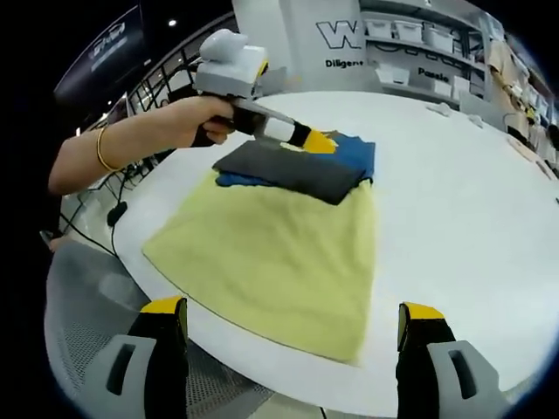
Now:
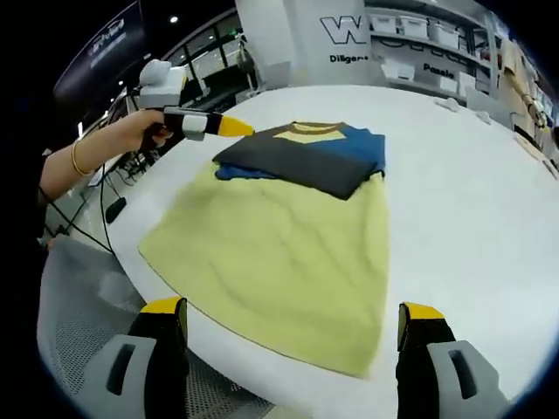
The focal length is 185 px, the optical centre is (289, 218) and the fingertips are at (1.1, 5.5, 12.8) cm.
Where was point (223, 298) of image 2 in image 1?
[224, 294]
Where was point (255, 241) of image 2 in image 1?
[254, 243]
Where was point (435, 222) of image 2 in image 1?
[420, 224]
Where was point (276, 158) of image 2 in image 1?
[272, 166]
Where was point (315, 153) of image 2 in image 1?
[309, 161]
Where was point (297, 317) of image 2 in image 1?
[292, 310]
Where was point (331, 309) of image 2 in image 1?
[322, 303]
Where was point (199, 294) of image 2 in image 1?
[202, 291]
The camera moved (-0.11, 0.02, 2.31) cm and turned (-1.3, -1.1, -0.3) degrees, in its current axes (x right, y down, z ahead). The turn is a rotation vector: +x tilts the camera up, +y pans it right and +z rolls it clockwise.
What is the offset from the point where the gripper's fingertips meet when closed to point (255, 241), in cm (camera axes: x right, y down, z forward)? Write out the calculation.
Same point in image 1: (254, 243)
Lens distortion: small
Corrected for the turn = (254, 243) rotated by (1.3, 1.1, 0.3) degrees = (258, 238)
Parallax in x = 258 − 255 = 3 px, too small to triangulate
Depth ≈ 20.9 cm
Right of the camera = (x − centre x) × depth / focal length = (255 − 289) × 20.9 / 185 = -3.8 cm
Down from the camera = (y − centre y) × depth / focal length = (241 − 218) × 20.9 / 185 = 2.6 cm
From the fingertips = (right, down, depth) − fingertips = (-3.8, 2.6, 20.9) − (1.1, 5.5, 12.8) = (-4.9, -2.9, 8.1) cm
Between the fingers? no
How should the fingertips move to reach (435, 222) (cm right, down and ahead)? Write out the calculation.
Same point in image 1: (420, 224)
Lens distortion: too large to triangulate
Depth ≈ 17.3 cm
Right of the camera ≈ 17.7 cm
Down from the camera ≈ 0.4 cm
From the fingertips = (right, down, depth) − fingertips = (17.7, 0.4, 17.3) − (1.1, 5.5, 12.8) = (16.6, -5.1, 4.5) cm
Between the fingers? no
